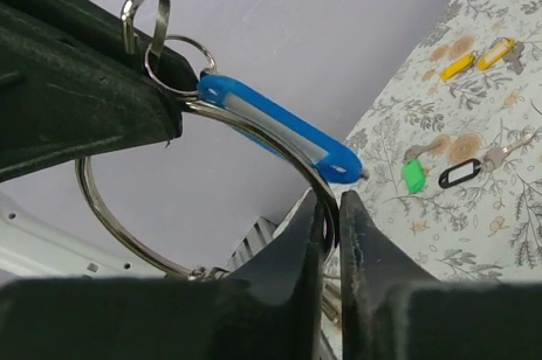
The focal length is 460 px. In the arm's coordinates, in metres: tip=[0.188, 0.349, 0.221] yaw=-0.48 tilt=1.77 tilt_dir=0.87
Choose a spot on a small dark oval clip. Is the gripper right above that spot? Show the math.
Small dark oval clip: pixel (453, 175)
Spot straight below the gripper: (334, 202)
Error right in the picture ≈ -0.047 m (measured parallel to the ground, though from here the point appears right of the landing spot)
Error up in the picture ≈ 0.243 m
Picture right, in the arm's axes = (cos(yaw), sin(yaw)) = (cos(-0.48), sin(-0.48)) = (0.887, -0.462)
Picture up, in the arm's axes = (-sin(yaw), cos(yaw)) = (0.462, 0.887)
Move = error right × picture right + error up × picture up = -0.047 × (0.887, -0.462) + 0.243 × (0.462, 0.887) = (0.071, 0.237) m
New position = tip + move = (0.188, 0.349) + (0.071, 0.237) = (0.259, 0.586) m
Length of the move = √(0.071² + 0.237²) = 0.247 m
Lined up (within 0.02 m)? 0.247 ≥ 0.02, so no
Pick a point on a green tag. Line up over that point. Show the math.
Green tag: pixel (411, 172)
Spot straight below the gripper: (334, 202)
Error right in the picture ≈ -0.091 m (measured parallel to the ground, though from here the point appears right of the landing spot)
Error up in the picture ≈ 0.288 m
Picture right, in the arm's axes = (cos(yaw), sin(yaw)) = (cos(-0.48), sin(-0.48)) = (0.887, -0.462)
Picture up, in the arm's axes = (-sin(yaw), cos(yaw)) = (0.462, 0.887)
Move = error right × picture right + error up × picture up = -0.091 × (0.887, -0.462) + 0.288 × (0.462, 0.887) = (0.052, 0.297) m
New position = tip + move = (0.188, 0.349) + (0.052, 0.297) = (0.240, 0.646) m
Length of the move = √(0.052² + 0.297²) = 0.302 m
Lined up before moving (within 0.02 m)? 0.302 ≥ 0.02, so no
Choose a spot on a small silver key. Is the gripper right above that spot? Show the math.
Small silver key: pixel (494, 157)
Spot straight below the gripper: (334, 202)
Error right in the picture ≈ -0.004 m
Error up in the picture ≈ 0.231 m
Picture right, in the arm's axes = (cos(yaw), sin(yaw)) = (cos(-0.48), sin(-0.48)) = (0.887, -0.462)
Picture up, in the arm's axes = (-sin(yaw), cos(yaw)) = (0.462, 0.887)
Move = error right × picture right + error up × picture up = -0.004 × (0.887, -0.462) + 0.231 × (0.462, 0.887) = (0.103, 0.207) m
New position = tip + move = (0.188, 0.349) + (0.103, 0.207) = (0.291, 0.556) m
Length of the move = √(0.103² + 0.207²) = 0.231 m
Lined up (within 0.02 m)? 0.231 ≥ 0.02, so no
